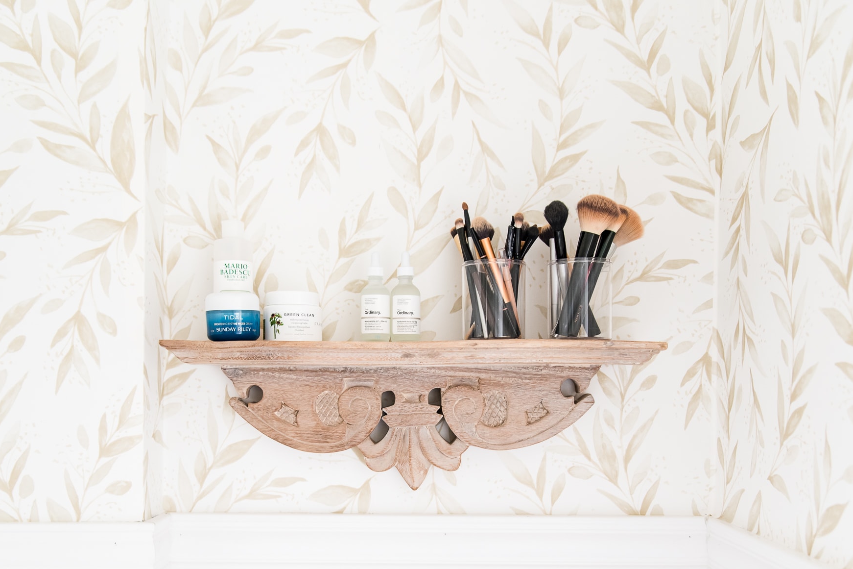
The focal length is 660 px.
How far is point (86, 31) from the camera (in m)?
0.766
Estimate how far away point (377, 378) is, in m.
0.806
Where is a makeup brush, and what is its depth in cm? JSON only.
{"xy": [586, 248], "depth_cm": 74.6}
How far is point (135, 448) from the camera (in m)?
0.775
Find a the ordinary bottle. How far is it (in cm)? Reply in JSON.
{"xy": [405, 305], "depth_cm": 76.3}
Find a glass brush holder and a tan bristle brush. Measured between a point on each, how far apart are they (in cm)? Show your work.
Glass brush holder: at (580, 297), depth ≈ 74.8 cm
Tan bristle brush: at (619, 239), depth ≈ 77.9 cm
Gap across the image ≈ 8.9 cm
Depth gap = 77.9 - 74.8 = 3.1 cm
Distance = √(gap across the image² + depth gap²) = √(8.9² + 3.1²) = 9.4 cm
